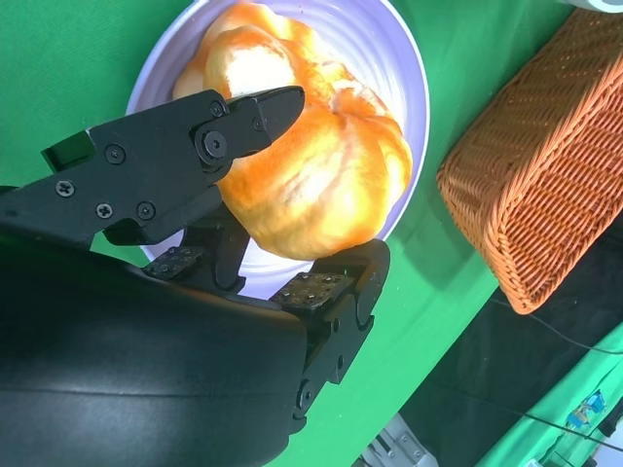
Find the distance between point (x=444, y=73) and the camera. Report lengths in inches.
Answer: about 10.9 in
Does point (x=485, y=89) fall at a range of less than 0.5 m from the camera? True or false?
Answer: true
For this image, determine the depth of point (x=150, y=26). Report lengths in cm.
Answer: about 17.2 cm
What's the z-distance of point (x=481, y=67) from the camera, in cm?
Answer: about 29.4 cm
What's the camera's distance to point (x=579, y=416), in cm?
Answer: about 74.2 cm
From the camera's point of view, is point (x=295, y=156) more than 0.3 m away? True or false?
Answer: false
